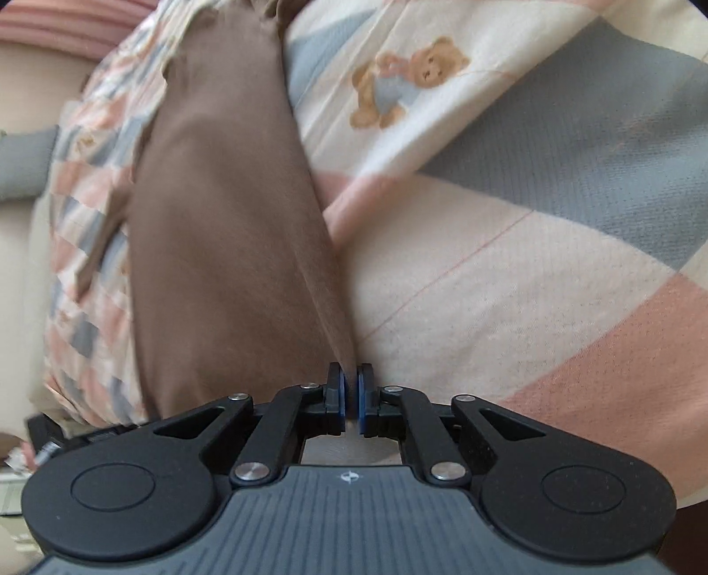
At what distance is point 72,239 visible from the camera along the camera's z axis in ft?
2.238

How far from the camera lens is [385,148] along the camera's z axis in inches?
6.57

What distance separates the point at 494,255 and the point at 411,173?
0.061 metres

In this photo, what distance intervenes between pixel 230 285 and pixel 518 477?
0.716 ft

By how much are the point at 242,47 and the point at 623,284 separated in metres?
0.393

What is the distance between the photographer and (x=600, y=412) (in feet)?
0.356

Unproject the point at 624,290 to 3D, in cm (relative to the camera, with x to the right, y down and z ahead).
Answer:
(11.4, -0.4, 10.5)

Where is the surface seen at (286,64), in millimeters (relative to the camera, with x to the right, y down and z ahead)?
(-58, -203, 226)

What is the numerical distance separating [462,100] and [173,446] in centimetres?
18.3

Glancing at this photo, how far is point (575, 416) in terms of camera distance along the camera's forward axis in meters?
0.116

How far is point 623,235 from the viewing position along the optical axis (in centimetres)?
10.5

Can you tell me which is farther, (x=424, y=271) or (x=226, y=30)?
(x=226, y=30)

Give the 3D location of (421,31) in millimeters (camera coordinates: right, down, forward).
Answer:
(41, -165, 148)

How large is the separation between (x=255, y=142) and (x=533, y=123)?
0.624 feet

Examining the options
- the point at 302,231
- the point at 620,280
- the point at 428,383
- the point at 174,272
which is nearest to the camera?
the point at 620,280

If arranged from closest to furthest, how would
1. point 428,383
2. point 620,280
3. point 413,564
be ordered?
1. point 413,564
2. point 620,280
3. point 428,383

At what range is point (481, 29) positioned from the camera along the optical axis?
0.129 m

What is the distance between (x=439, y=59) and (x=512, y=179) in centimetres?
8.4

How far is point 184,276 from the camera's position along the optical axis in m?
0.264

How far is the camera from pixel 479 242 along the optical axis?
145mm

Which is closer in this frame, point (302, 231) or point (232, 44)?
point (302, 231)

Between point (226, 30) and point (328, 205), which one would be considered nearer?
point (328, 205)

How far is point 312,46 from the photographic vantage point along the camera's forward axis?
8.08 inches
